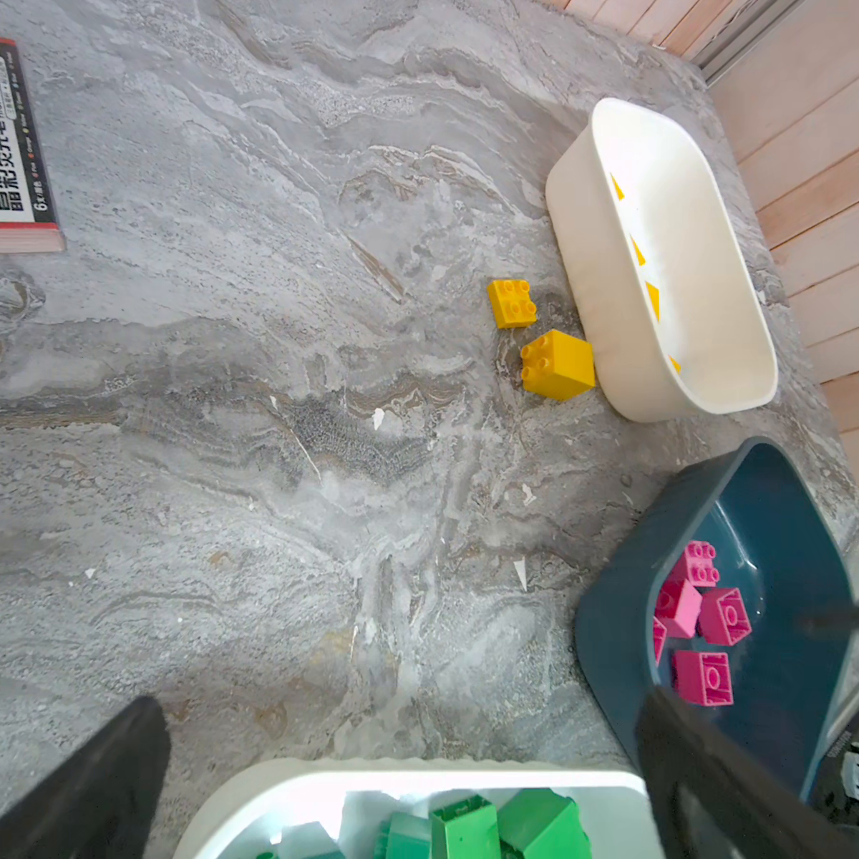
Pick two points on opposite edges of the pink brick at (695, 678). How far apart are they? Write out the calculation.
Physical size ~ 4.2 cm
Edge pixels: (673, 678), (730, 678)
Apparent size = 730 - 673 = 57 px
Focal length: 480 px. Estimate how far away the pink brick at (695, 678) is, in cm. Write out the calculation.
Distance from the camera = focal length * physical size / apparent size = 480 * 4.2 / 57 = 35.4 cm
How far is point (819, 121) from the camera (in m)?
0.614
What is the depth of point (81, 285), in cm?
22.9
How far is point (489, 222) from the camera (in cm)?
37.4
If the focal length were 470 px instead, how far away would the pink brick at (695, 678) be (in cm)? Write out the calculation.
Distance from the camera = focal length * physical size / apparent size = 470 * 4.2 / 57 = 34.6 cm
